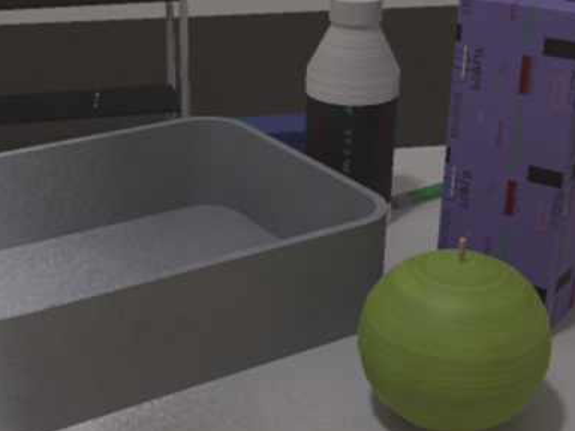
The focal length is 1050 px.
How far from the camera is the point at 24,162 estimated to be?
0.587m

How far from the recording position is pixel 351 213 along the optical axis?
21.73 inches

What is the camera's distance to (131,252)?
1.969 feet

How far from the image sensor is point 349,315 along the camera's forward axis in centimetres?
51.9

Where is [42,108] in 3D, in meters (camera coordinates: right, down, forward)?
(-0.519, -0.227, 2.189)

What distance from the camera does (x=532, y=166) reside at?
49.6cm

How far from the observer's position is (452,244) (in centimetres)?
53.4

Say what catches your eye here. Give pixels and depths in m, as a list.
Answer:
- bin (105, 237): 0.618 m
- box (542, 123): 0.486 m
- bottle (354, 95): 0.597 m

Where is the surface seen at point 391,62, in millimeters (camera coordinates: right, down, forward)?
(59, -88, 607)

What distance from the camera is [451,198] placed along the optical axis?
0.526 m

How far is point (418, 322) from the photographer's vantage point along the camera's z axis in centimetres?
41.8
